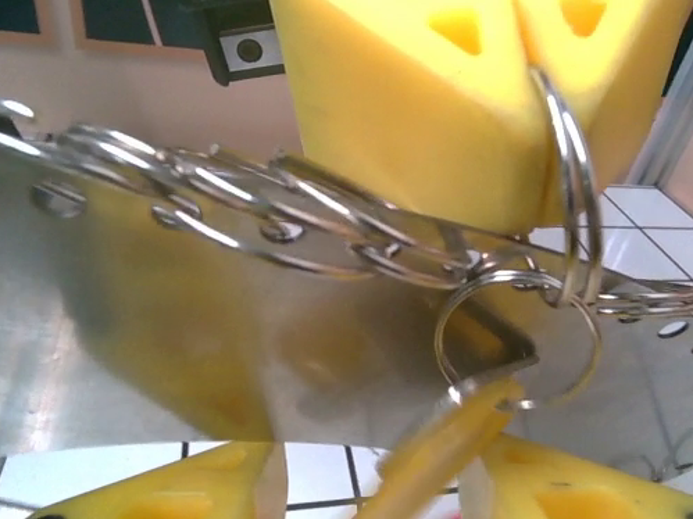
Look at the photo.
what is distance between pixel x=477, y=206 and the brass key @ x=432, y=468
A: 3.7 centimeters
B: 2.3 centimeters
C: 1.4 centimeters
A: 3.7 centimeters
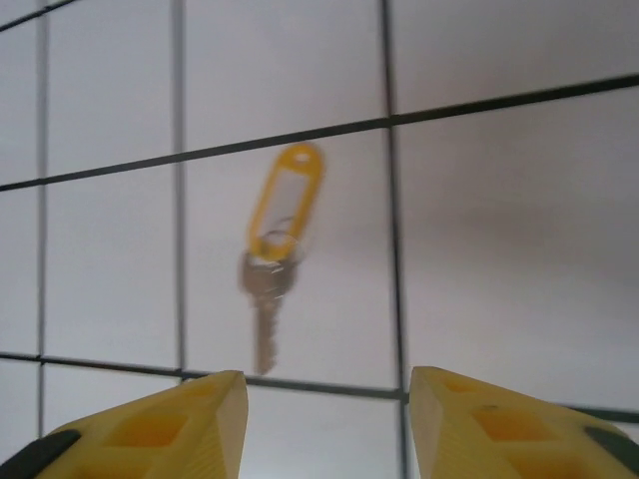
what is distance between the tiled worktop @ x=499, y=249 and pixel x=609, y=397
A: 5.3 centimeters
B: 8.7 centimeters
A: 5.3 centimeters
